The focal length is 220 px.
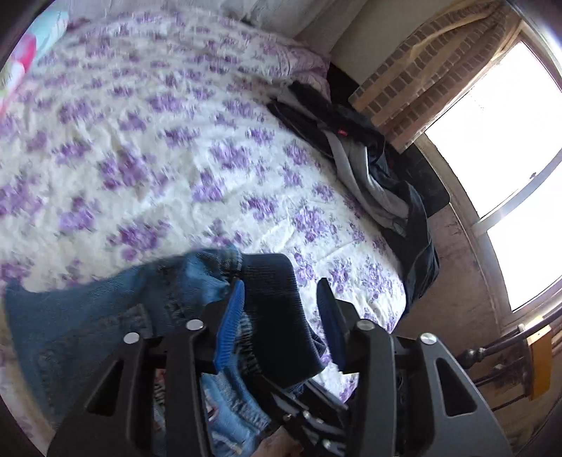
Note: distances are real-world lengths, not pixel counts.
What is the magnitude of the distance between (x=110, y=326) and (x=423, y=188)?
948mm

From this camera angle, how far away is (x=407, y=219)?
0.406 m

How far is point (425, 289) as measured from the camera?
45.5cm

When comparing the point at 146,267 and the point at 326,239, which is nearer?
the point at 146,267

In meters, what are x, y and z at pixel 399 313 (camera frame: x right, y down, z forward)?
(0.236, 0.161, 0.353)

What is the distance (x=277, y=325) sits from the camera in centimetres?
12.5

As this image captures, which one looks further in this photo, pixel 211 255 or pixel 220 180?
pixel 220 180

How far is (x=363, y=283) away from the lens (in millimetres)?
324

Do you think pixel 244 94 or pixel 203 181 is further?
pixel 244 94

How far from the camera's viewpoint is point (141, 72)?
278 millimetres

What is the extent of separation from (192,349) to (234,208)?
21.4cm

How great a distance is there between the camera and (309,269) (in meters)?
0.279

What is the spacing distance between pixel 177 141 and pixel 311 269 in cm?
25.5

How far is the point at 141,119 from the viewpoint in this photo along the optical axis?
23.8cm

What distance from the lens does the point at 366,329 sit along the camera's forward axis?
0.222 ft

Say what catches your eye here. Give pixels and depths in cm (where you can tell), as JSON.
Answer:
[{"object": "window", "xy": [509, 141]}, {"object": "folded floral blanket", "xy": [25, 60]}, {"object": "purple-flowered sheet", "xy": [141, 141], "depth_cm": 22.4}, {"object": "knit cuff", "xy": [274, 309], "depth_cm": 12.9}, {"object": "wooden chair", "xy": [542, 364]}]

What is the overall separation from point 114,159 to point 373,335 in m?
0.290

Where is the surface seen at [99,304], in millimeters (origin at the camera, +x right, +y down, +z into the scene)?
(-144, 59, 121)
